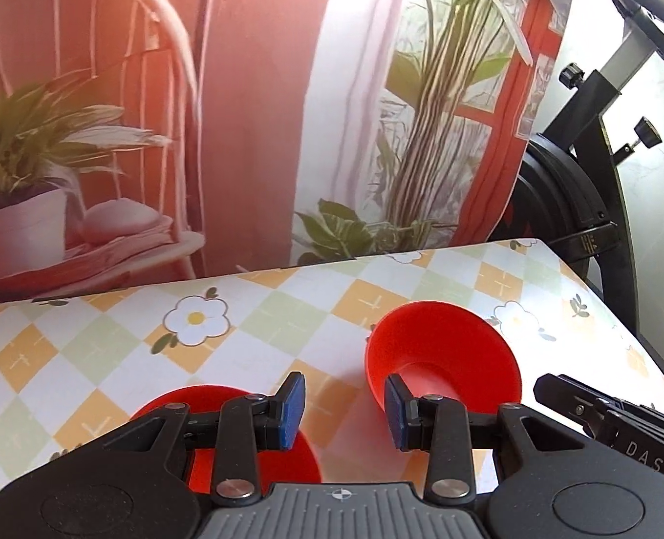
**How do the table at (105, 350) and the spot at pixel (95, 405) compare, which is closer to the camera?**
spot at pixel (95, 405)

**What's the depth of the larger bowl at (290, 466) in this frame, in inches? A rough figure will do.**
7

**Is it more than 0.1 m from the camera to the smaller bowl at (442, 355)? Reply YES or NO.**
YES

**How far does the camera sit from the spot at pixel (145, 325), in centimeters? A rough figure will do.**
28

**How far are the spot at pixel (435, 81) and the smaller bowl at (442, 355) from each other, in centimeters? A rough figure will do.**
32

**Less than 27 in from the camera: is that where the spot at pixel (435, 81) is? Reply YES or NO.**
YES

